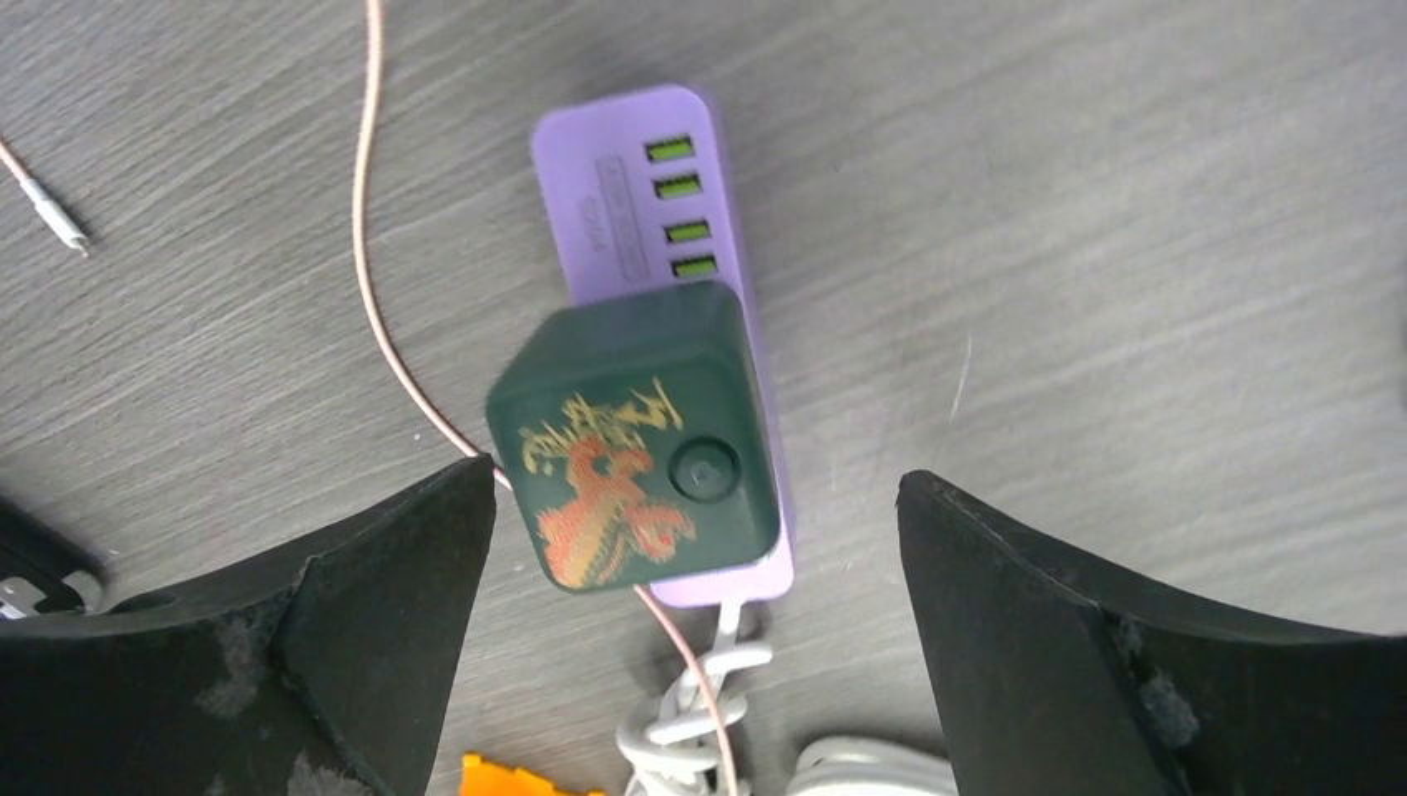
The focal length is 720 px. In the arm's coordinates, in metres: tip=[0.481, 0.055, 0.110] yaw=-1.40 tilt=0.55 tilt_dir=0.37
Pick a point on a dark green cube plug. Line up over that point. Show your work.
Dark green cube plug: at (623, 413)
Going straight down, the gripper lands at: (694, 476)
Error right in the picture ≈ -0.015 m
Error up in the picture ≈ 0.014 m
Picture right, in the arm's axes = (cos(yaw), sin(yaw)) = (cos(-1.40), sin(-1.40)) = (0.170, -0.985)
Picture up, in the arm's axes = (-sin(yaw), cos(yaw)) = (0.985, 0.170)
Move = error right × picture right + error up × picture up = -0.015 × (0.170, -0.985) + 0.014 × (0.985, 0.170) = (0.011, 0.017) m
Goal = tip + move = (0.481, 0.055) + (0.011, 0.017) = (0.492, 0.072) m
Length of the move = √(0.011² + 0.017²) = 0.02025 m
Lined up before moving (within 0.02 m)? 0.02025 ≥ 0.02, so no
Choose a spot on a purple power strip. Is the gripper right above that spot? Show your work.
Purple power strip: at (598, 174)
Going straight down, the gripper lands at: (694, 476)
Error right in the picture ≈ -0.033 m
Error up in the picture ≈ 0.058 m
Picture right, in the arm's axes = (cos(yaw), sin(yaw)) = (cos(-1.40), sin(-1.40)) = (0.170, -0.985)
Picture up, in the arm's axes = (-sin(yaw), cos(yaw)) = (0.985, 0.170)
Move = error right × picture right + error up × picture up = -0.033 × (0.170, -0.985) + 0.058 × (0.985, 0.170) = (0.052, 0.042) m
Goal = tip + move = (0.481, 0.055) + (0.052, 0.042) = (0.533, 0.097) m
Length of the move = √(0.052² + 0.042²) = 0.067 m
Lined up (within 0.02 m)? 0.067 ≥ 0.02, so no
